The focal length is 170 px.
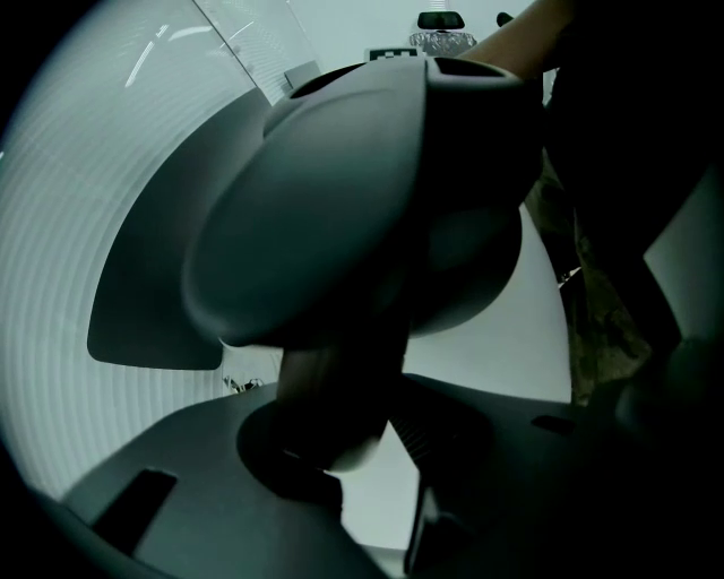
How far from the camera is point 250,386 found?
0.247 metres

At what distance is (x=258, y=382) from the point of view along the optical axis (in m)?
0.247
